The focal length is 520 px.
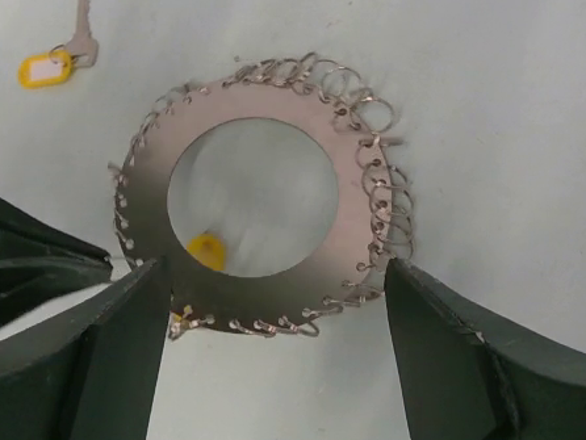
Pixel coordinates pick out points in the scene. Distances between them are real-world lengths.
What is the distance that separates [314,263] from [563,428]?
0.20 m

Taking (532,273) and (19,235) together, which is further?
(532,273)

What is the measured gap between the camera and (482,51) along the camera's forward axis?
261 mm

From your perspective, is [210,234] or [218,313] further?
[210,234]

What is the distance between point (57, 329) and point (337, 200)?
193mm

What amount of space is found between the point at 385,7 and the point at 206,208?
0.489ft

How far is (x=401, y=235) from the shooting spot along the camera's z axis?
0.851 ft

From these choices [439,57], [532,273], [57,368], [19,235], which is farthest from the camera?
[439,57]

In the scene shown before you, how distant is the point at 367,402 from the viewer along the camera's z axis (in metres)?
0.25

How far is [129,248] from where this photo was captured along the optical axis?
0.27 meters

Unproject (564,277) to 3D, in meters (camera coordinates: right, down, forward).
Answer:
(0.124, 0.026, 0.236)

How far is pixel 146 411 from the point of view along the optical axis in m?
0.12

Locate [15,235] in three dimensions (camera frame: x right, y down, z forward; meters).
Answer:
(-0.108, 0.006, 0.195)

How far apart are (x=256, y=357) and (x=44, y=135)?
0.673 ft

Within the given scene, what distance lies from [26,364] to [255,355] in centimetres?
20.7

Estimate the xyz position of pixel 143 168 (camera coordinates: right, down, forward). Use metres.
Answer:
(-0.083, -0.028, 0.283)

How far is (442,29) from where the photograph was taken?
0.880ft

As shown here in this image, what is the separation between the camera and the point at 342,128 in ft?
0.88

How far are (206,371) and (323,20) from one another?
0.675 ft

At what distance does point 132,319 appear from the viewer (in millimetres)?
111

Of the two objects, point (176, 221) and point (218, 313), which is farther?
point (176, 221)

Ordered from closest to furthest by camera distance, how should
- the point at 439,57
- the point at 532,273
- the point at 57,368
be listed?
the point at 57,368
the point at 532,273
the point at 439,57

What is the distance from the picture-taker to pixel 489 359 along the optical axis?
7.9cm
